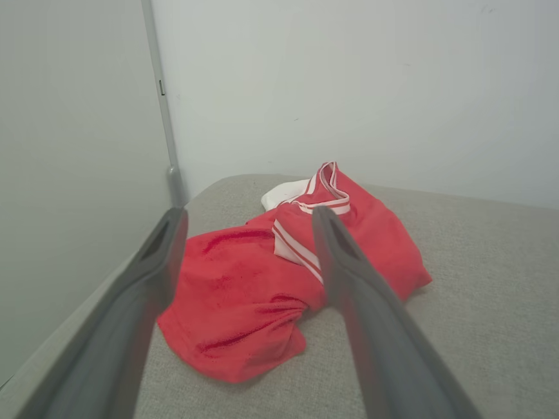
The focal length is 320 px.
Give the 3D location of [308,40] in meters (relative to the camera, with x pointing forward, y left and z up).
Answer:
(0.607, -0.056, 0.333)

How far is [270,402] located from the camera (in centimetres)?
22.3

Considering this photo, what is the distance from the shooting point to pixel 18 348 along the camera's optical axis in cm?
52.8

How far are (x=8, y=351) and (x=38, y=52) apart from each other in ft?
1.671

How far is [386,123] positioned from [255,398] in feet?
1.854

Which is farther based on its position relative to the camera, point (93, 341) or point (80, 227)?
point (80, 227)

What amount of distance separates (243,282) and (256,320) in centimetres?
4.1

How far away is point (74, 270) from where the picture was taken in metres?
0.615

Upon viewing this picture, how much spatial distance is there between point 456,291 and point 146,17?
0.758 m

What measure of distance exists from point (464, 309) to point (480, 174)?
1.491 ft

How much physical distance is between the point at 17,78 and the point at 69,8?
15.7cm

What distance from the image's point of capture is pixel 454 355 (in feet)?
0.797

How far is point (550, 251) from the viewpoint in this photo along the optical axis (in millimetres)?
343

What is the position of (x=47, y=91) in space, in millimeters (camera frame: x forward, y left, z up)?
(487, 388, 197)

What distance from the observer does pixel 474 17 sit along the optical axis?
0.515 m

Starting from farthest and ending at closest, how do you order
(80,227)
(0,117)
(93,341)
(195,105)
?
(195,105) → (80,227) → (0,117) → (93,341)

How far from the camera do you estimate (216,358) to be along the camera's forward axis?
23.0 centimetres

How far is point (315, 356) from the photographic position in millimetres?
248

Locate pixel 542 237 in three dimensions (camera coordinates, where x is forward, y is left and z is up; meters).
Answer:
(0.367, -0.298, -0.032)

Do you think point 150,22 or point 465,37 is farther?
point 150,22

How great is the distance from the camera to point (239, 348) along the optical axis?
22.9 centimetres

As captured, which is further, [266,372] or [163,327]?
[163,327]

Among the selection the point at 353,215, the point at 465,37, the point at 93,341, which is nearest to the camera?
the point at 93,341
